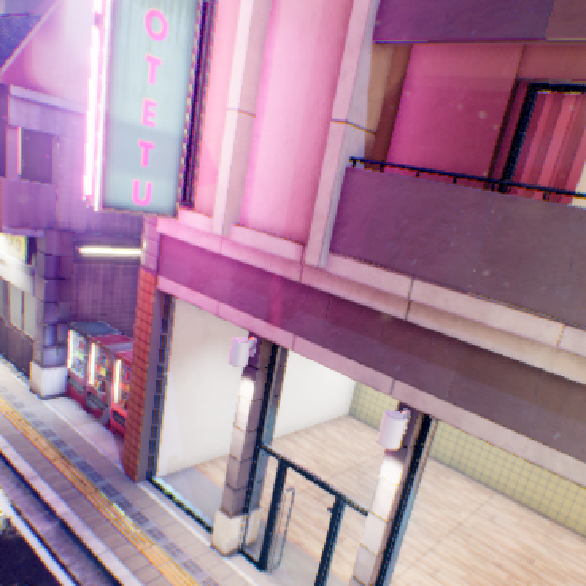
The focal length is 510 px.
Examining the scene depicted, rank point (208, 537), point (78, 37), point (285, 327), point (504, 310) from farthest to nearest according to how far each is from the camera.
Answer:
point (78, 37) > point (208, 537) > point (285, 327) > point (504, 310)

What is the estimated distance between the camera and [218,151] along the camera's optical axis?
847 centimetres

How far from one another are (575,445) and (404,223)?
3.07 metres

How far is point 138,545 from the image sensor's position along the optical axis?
8.72 metres

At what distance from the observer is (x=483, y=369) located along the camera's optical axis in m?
5.57

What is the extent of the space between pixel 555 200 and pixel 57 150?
1090cm

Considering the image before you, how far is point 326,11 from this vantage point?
700 centimetres

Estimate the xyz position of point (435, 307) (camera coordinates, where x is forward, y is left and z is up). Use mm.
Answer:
(5752, -1650, -193)

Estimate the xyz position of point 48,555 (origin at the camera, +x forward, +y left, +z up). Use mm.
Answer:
(8456, 4198, -4543)

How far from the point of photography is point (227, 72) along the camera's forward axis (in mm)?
8274

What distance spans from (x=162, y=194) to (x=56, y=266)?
6.11 meters

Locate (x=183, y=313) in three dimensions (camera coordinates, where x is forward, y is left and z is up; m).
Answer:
(10.38, 2.16, -0.49)

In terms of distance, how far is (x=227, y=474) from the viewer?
28.4ft

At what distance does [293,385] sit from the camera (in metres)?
13.6

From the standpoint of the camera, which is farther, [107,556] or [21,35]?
[21,35]

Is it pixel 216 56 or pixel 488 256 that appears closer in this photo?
pixel 488 256

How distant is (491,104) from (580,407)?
3.95 meters

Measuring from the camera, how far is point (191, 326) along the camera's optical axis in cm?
1060

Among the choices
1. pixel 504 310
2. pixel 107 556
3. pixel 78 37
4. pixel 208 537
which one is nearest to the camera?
pixel 504 310

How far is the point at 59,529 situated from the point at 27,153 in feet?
31.7

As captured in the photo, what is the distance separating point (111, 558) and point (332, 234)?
6.59 meters

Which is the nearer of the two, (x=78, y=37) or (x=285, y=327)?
(x=285, y=327)

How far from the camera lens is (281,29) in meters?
7.52
